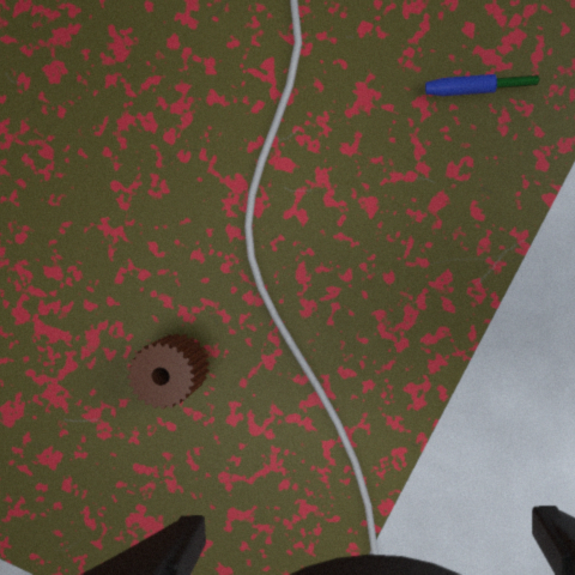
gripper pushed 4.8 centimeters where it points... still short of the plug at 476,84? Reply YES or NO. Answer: YES
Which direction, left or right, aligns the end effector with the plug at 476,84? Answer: Right
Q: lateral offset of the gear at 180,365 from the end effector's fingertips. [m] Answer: Left by 0.077 meters
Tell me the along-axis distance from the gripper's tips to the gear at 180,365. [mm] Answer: 80 millimeters
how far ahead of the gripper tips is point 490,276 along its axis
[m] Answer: 0.096 meters
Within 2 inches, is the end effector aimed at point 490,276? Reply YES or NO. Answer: NO
